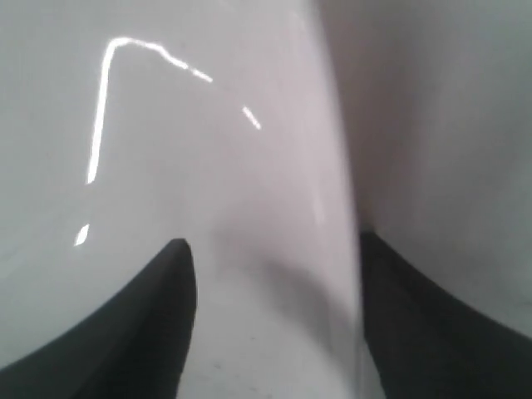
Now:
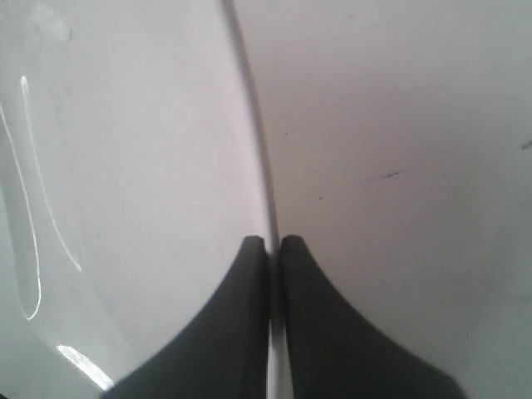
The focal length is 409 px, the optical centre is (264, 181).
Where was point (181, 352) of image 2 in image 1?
on the gripper
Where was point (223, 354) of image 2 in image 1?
on the gripper
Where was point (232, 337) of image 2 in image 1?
on the gripper
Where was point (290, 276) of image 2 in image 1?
on the gripper
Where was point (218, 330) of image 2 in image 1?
on the gripper
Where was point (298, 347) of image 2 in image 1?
on the gripper
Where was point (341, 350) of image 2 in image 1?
on the gripper
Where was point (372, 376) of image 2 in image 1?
on the gripper
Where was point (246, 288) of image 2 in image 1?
on the gripper
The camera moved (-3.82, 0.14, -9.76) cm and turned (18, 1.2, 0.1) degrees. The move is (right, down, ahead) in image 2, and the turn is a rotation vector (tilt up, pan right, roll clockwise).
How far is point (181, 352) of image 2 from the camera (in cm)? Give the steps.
In image 1: it moves with the camera, so can't triangulate
Depth by eye ≈ 7.2 cm
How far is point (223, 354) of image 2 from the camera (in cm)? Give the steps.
In image 1: it moves with the camera, so can't triangulate
Depth by eye ≈ 7.1 cm
